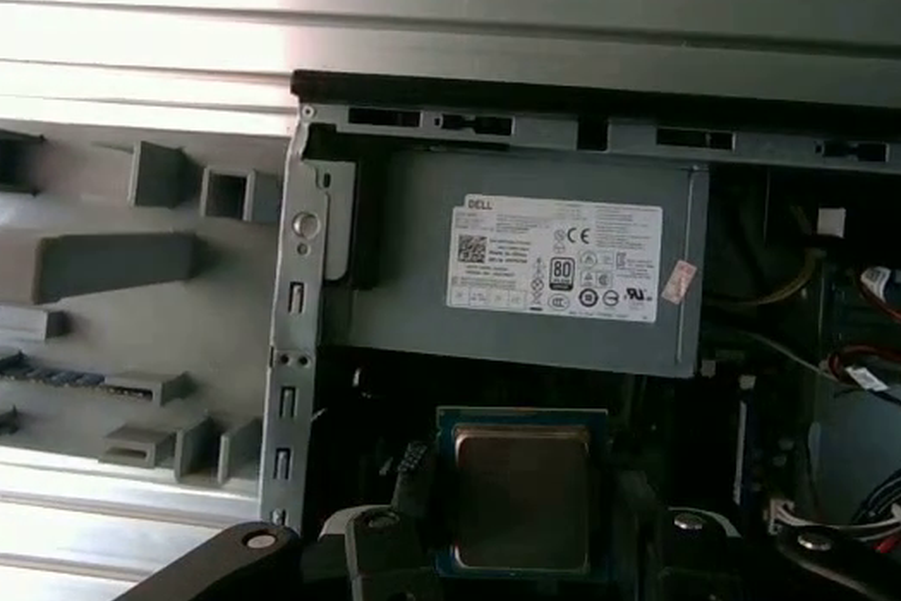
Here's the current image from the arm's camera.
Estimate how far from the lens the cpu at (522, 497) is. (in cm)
Roughly 14.9 centimetres from the viewpoint.

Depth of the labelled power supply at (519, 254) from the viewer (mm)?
Depth: 255 millimetres.

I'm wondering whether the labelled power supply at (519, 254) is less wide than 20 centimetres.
yes

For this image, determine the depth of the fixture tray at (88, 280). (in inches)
12.6 inches.

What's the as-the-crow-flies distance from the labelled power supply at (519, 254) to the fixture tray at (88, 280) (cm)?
21.1 centimetres

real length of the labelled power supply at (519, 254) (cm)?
About 12.8 centimetres, I think.

